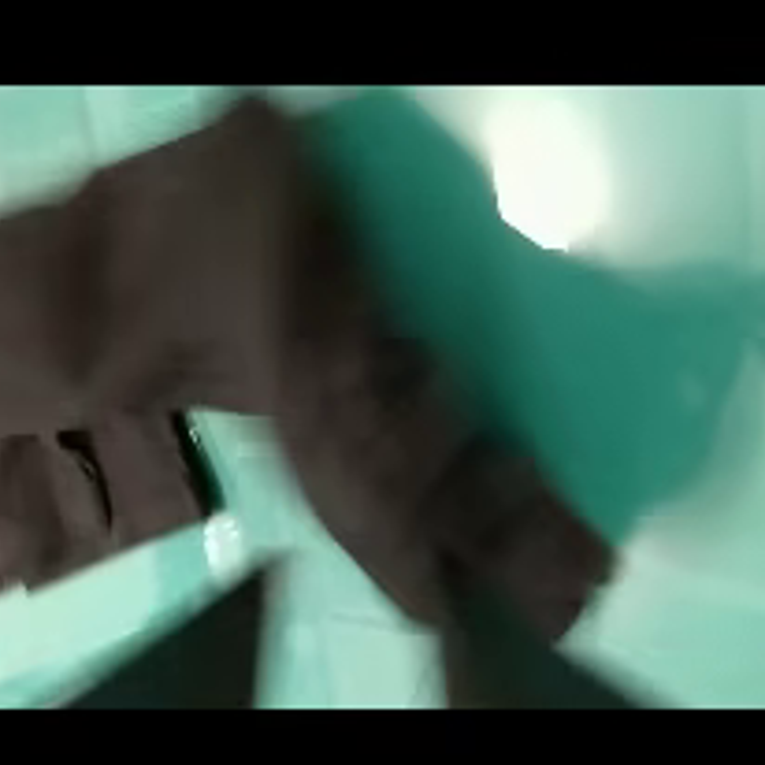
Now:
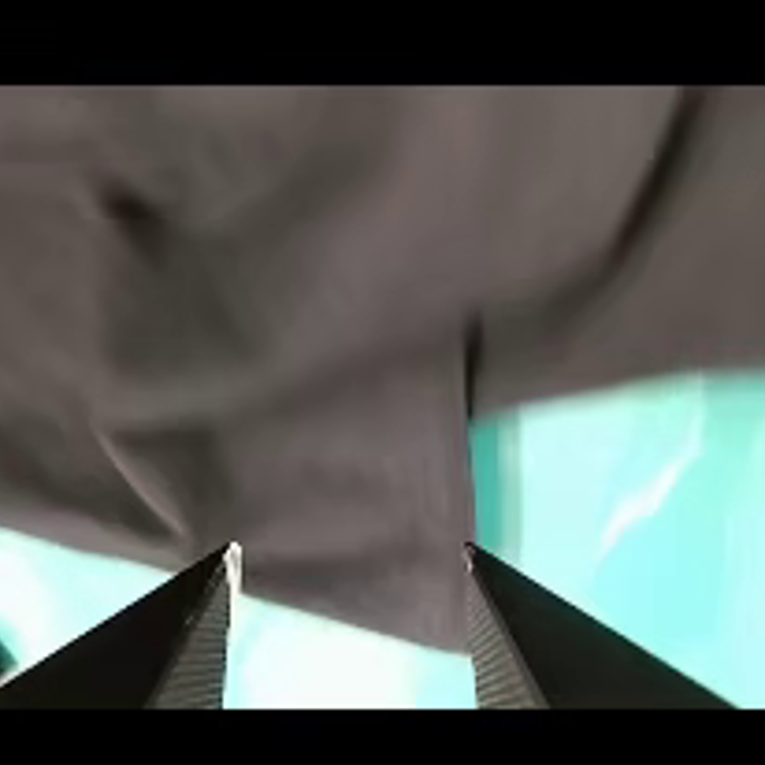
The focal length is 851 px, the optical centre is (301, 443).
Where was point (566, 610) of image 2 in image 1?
on the gripper
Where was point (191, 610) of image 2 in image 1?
on the gripper
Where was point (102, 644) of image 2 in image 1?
on the gripper
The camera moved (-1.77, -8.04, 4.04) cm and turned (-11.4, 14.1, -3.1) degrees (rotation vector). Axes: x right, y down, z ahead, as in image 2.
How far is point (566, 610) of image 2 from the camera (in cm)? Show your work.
In image 1: it moves with the camera, so can't triangulate
Depth ≈ 13.5 cm
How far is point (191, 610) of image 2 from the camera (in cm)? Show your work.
In image 1: it moves with the camera, so can't triangulate
Depth ≈ 13.5 cm
